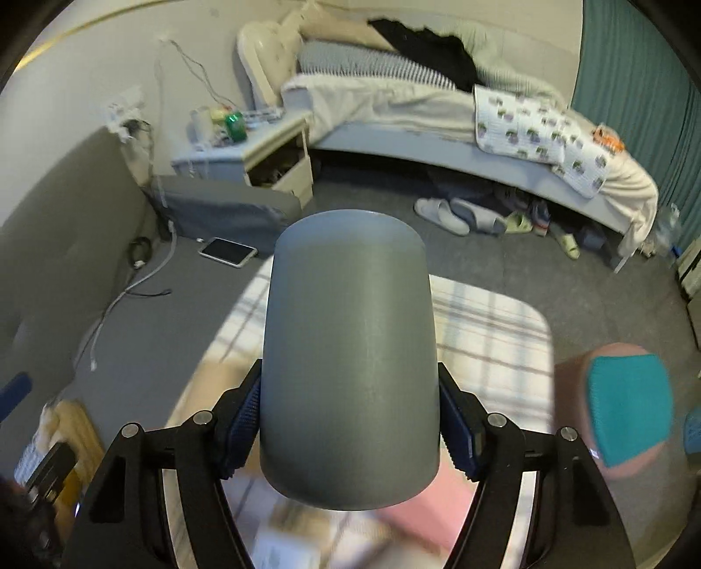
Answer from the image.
Operator: Distance from camera: which is greater, the point at column 239, row 305 or the point at column 391, row 338?
a. the point at column 391, row 338
b. the point at column 239, row 305
Robot: b
Operator: Which object has the greater depth, the point at column 444, row 156 or the smooth dark-grey tapered plastic cup at column 351, row 350?
a. the smooth dark-grey tapered plastic cup at column 351, row 350
b. the point at column 444, row 156
Robot: b
Operator: Taking 4 cm as the threshold, is the point at column 417, row 493 beyond it from the camera?
a. Yes
b. No
Robot: a
Operator: Straight-line distance, the point at column 417, row 493 to the smooth dark-grey tapered plastic cup at column 351, row 350?
a. 11.7 cm
b. 50.1 cm
c. 5.7 cm
d. 24.2 cm
Robot: c
Operator: Kindly provide the distance between the point at column 259, row 291 and the point at column 239, row 305.
a. 1.8 cm
b. 5.6 cm
c. 3.1 cm
Robot: c
